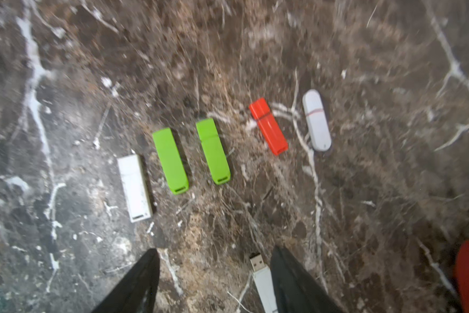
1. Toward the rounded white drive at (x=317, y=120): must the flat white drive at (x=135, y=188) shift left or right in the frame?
right
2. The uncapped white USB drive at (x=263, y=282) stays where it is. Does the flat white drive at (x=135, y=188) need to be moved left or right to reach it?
right
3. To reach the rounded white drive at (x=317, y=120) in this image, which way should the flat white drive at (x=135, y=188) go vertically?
up
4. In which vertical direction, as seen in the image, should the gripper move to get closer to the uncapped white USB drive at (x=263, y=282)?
down
